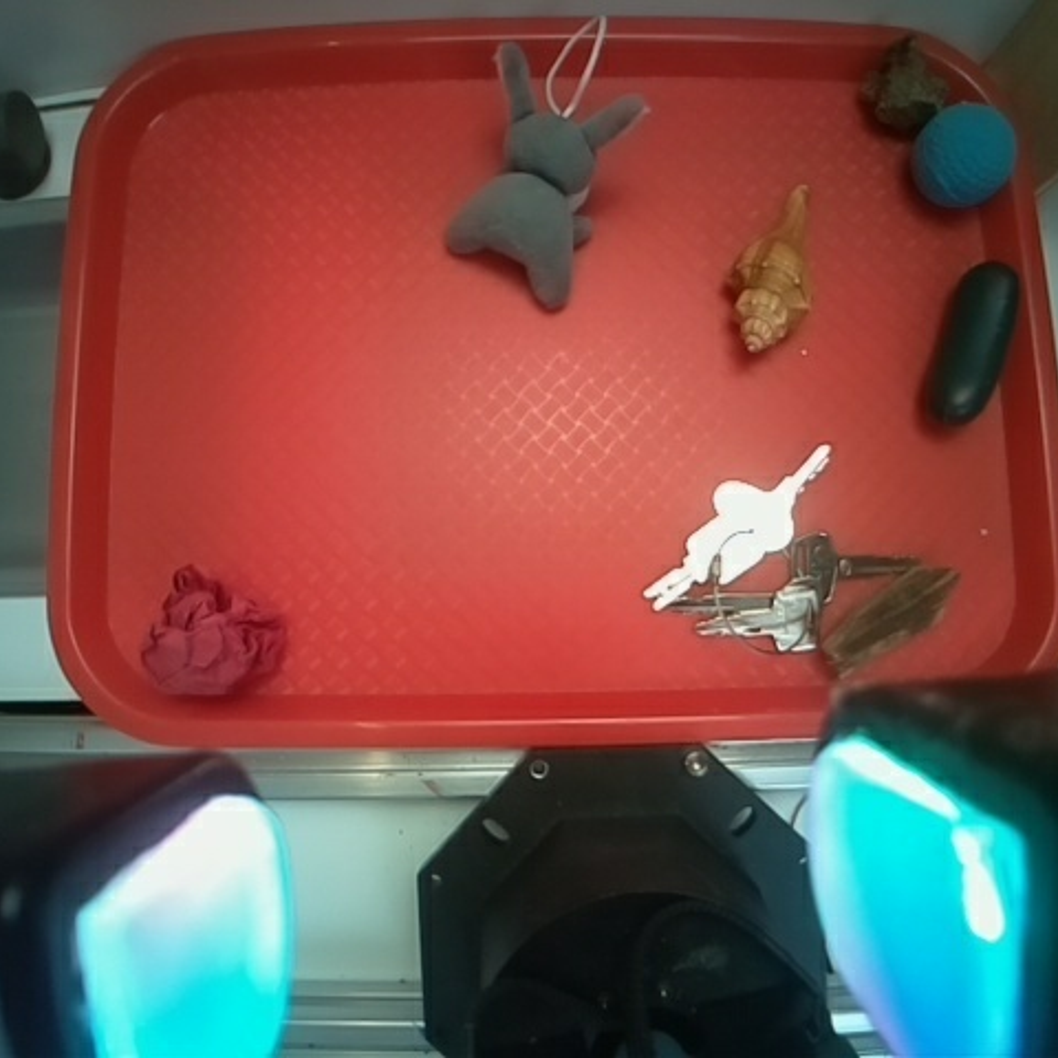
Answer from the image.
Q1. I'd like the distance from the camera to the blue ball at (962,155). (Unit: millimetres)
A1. Around 291 millimetres

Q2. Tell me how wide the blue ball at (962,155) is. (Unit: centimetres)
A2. Around 4.3 centimetres

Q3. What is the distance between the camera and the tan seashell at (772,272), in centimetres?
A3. Around 28.2 centimetres

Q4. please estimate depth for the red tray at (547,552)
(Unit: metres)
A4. Around 0.300 metres

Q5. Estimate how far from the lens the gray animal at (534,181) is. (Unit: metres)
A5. Around 0.281 metres

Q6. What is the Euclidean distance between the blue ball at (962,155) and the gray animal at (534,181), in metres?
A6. Around 0.180 metres

